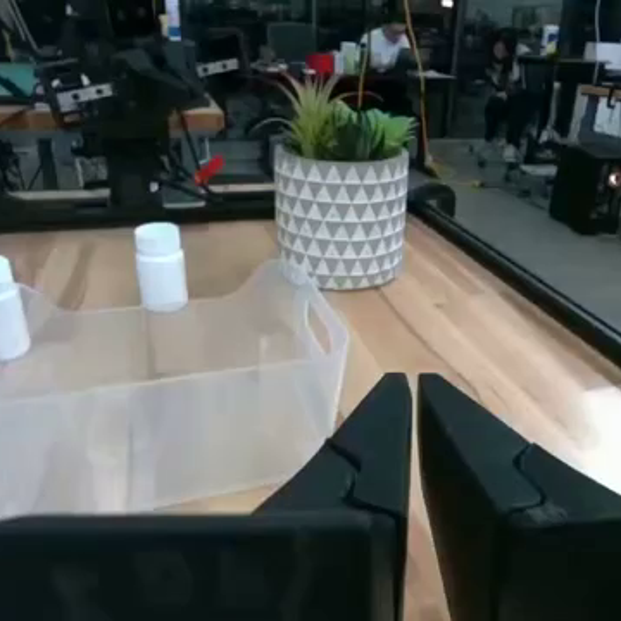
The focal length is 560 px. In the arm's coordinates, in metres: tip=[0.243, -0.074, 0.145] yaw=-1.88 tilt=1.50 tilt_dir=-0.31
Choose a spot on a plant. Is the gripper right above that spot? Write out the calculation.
Plant: pixel (333, 135)
Going straight down, the gripper lands: below the image
Offset right in the image ≈ -0.042 m
Offset up in the image ≈ 0.431 m
Image right, in the arm's axes = (cos(yaw), sin(yaw)) = (cos(-1.88), sin(-1.88)) = (-0.304, -0.953)
Image up, in the arm's axes = (-sin(yaw), cos(yaw)) = (0.953, -0.304)
Move = offset right * image right + offset up * image up = -0.042 * (-0.304, -0.953) + 0.431 * (0.953, -0.304) = (0.424, -0.091) m
New position = tip + move = (0.243, -0.074) + (0.424, -0.091) = (0.667, -0.165) m
Distance to move = sqrt(0.424^2 + (-0.091)^2) = 0.434 m
Lined up (within 0.02 m)? 0.434 >= 0.02, so no
